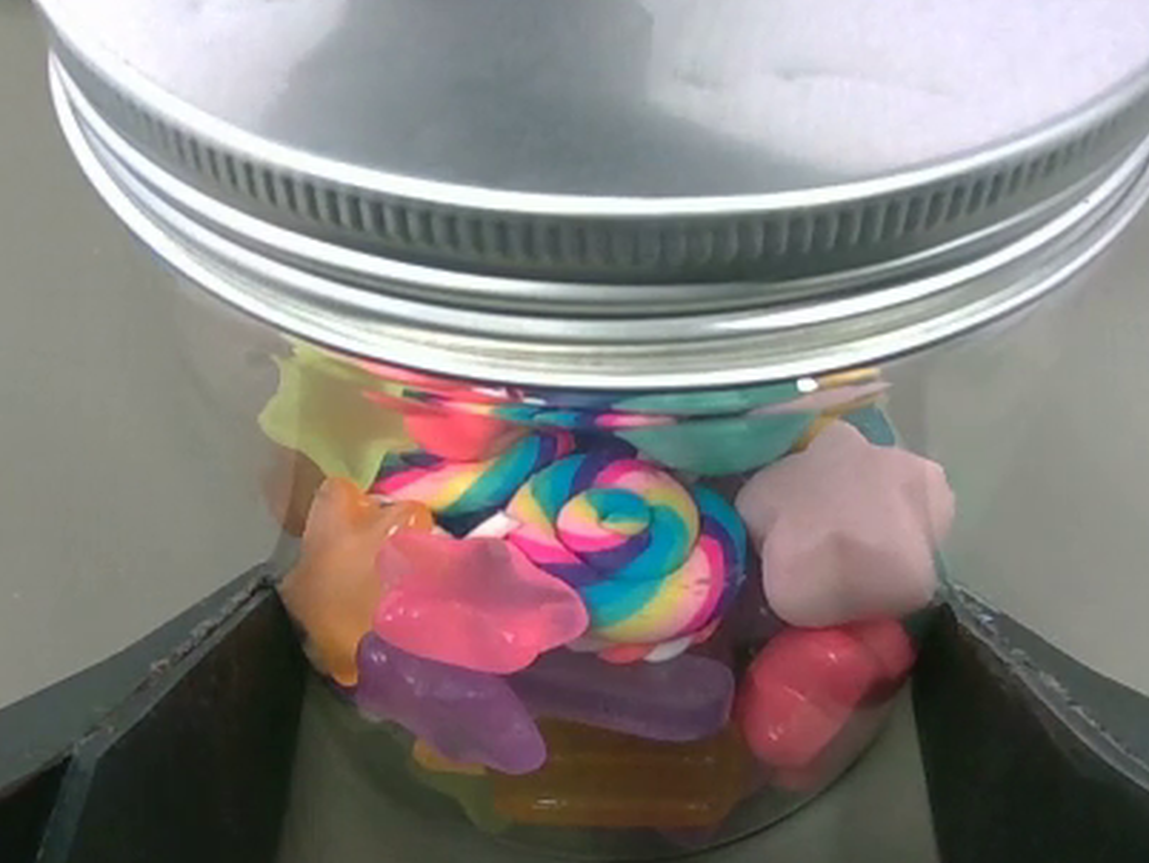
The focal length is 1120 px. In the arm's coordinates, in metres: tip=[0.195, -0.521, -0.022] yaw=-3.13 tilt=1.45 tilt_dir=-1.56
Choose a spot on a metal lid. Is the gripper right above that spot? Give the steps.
Metal lid: pixel (533, 75)
Spot straight below the gripper: (607, 605)
Gap right in the picture ≈ -0.002 m
Gap up in the picture ≈ -0.009 m (measured in the arm's xy plane; from this camera angle, the point appears above the landing spot)
Picture right, in the arm's axes = (cos(yaw), sin(yaw)) = (cos(-3.13), sin(-3.13)) = (-1.000, -0.012)
Picture up, in the arm's axes = (-sin(yaw), cos(yaw)) = (0.012, -1.000)
Move = gap right * picture right + gap up * picture up = -0.002 * (-1.000, -0.012) + (-0.009) * (0.012, -1.000) = (0.002, 0.009) m
Goal = tip + move = (0.195, -0.521) + (0.002, 0.009) = (0.197, -0.512) m
Distance to move = sqrt(0.002^2 + 0.009^2) = 0.009 m
Lined up (within 0.02 m)? 0.009 < 0.02, so yes
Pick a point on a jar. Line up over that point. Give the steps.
Jar: pixel (627, 281)
Spot straight below the gripper: (607, 605)
Gap right in the picture ≈ 0.003 m
Gap up in the picture ≈ -0.020 m (measured in the arm's xy plane; from this camera angle, the point appears above the landing spot)
Picture right, in the arm's axes = (cos(yaw), sin(yaw)) = (cos(-3.13), sin(-3.13)) = (-1.000, -0.012)
Picture up, in the arm's axes = (-sin(yaw), cos(yaw)) = (0.012, -1.000)
Move = gap right * picture right + gap up * picture up = 0.003 * (-1.000, -0.012) + (-0.020) * (0.012, -1.000) = (-0.003, 0.020) m
Goal = tip + move = (0.195, -0.521) + (-0.003, 0.020) = (0.192, -0.501) m
Distance to move = sqrt((-0.003)^2 + 0.020^2) = 0.02022 m
Lined up before the move (within 0.02 m)? 0.02022 >= 0.02, so no
